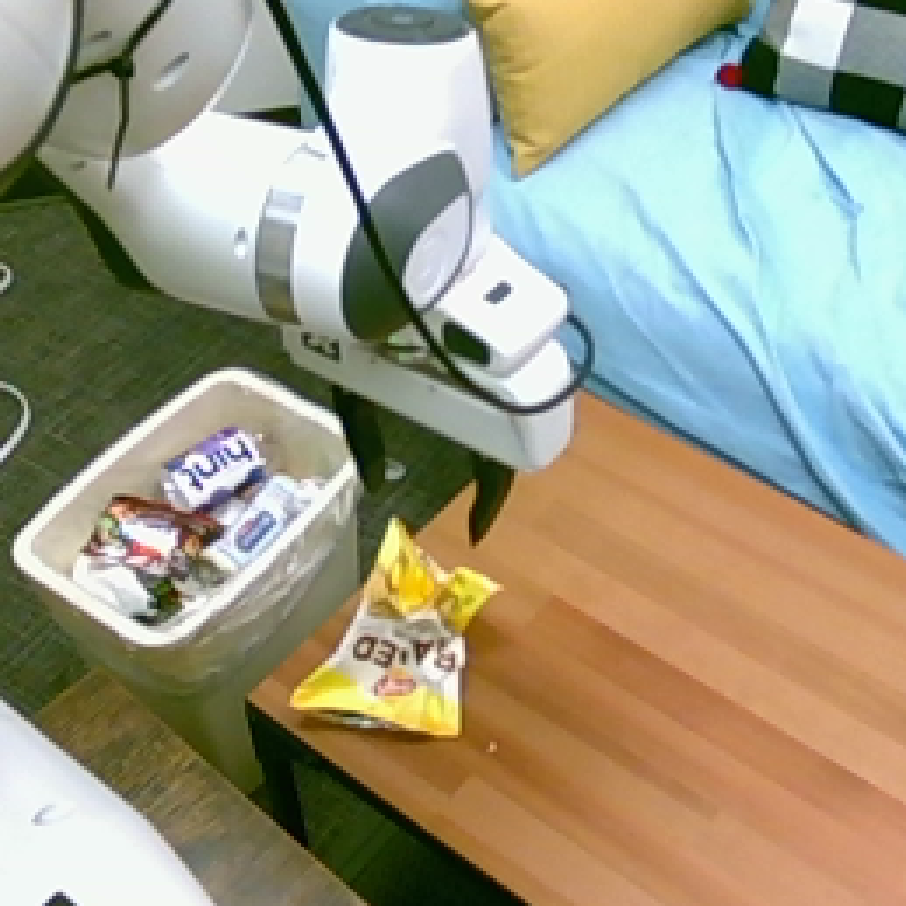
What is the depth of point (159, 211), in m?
0.669
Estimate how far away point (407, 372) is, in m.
0.833
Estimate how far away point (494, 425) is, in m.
0.809
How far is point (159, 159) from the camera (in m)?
0.664
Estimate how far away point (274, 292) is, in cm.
66.7
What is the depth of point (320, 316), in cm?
66.7
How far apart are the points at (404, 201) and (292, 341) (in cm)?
25.4
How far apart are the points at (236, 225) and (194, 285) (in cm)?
4.4
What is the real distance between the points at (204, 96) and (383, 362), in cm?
38.2
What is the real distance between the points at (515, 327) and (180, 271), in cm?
19.1
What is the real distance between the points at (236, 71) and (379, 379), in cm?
39.2
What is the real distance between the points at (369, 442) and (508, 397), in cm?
16.7
